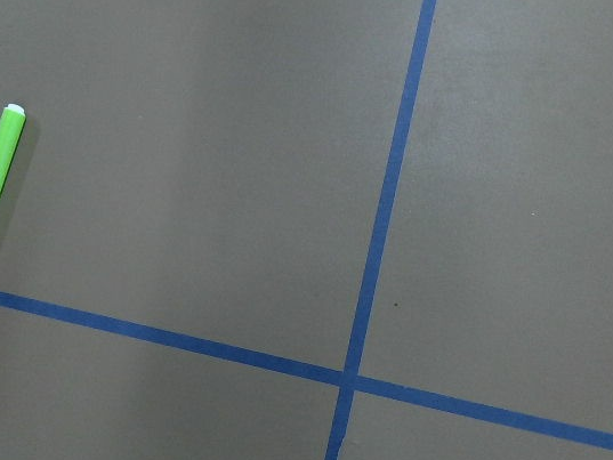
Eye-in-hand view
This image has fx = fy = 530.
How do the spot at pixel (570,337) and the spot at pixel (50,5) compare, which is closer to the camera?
the spot at pixel (570,337)
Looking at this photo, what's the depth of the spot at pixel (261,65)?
40.1 cm
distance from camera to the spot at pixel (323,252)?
37.5 cm
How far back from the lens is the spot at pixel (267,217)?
38.0 cm
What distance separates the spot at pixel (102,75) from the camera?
40.3 cm
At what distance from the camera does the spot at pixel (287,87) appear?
39.7 cm
